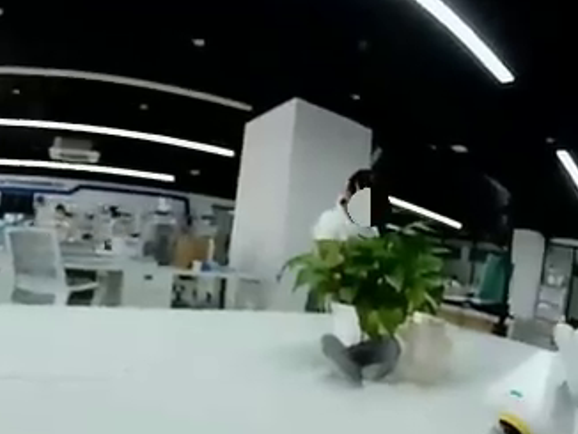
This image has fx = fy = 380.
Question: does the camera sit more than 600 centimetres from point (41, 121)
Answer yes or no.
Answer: No

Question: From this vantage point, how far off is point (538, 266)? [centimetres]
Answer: 507.7 centimetres.

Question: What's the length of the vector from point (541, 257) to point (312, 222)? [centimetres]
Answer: roughly 453.1 centimetres

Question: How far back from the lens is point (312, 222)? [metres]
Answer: Estimated at 2.836 metres.

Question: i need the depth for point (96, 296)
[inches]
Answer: 79.7 inches from the camera.

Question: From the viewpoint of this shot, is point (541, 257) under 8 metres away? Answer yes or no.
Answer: Yes

